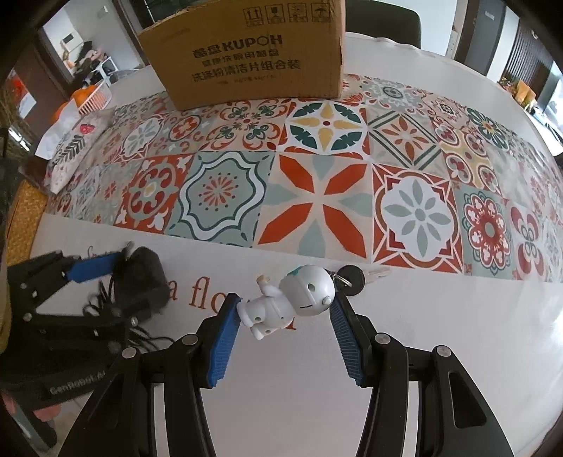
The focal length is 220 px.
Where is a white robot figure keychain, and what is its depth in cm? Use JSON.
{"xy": [305, 292], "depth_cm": 9.8}
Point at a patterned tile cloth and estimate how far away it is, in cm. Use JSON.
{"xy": [390, 173], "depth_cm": 17.6}
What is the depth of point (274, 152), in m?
0.20
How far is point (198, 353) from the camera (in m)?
0.07
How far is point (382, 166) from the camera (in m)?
0.18
